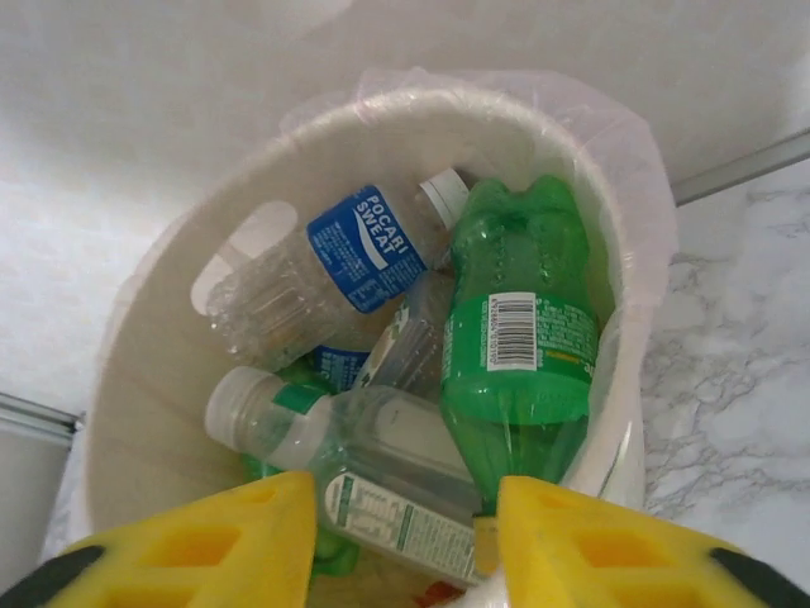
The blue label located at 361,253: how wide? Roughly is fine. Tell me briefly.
Roughly 2 in.
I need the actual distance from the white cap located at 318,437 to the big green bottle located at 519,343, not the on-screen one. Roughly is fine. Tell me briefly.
About 4 in, straight-line.
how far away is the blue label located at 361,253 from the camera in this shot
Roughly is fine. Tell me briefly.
10 in.
